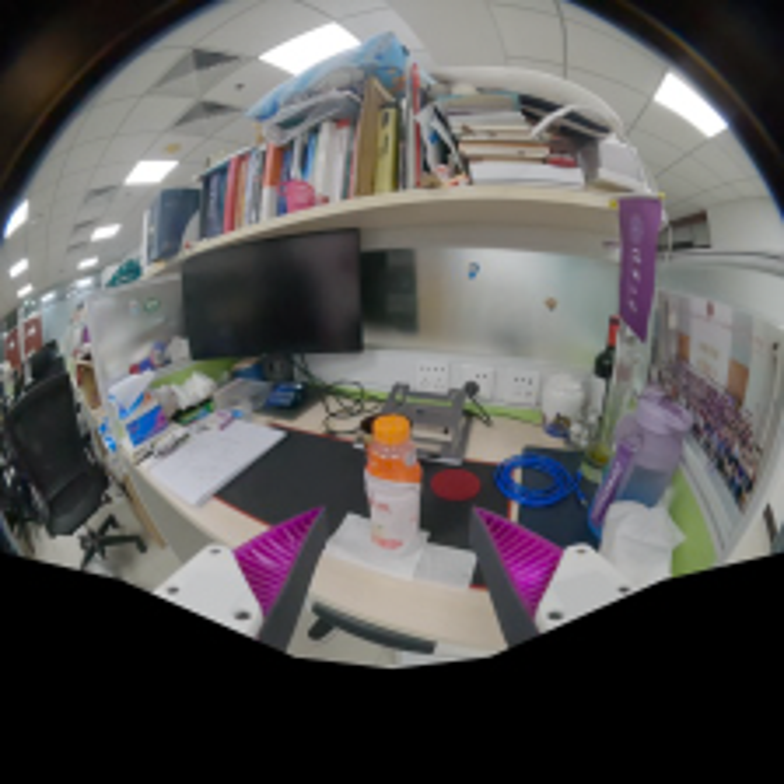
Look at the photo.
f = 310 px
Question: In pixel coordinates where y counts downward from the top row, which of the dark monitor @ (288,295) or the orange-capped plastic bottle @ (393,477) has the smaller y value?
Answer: the dark monitor

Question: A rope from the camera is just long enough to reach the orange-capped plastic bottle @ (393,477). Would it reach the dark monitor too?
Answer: no

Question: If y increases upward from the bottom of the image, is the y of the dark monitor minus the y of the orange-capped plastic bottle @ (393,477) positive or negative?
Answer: positive

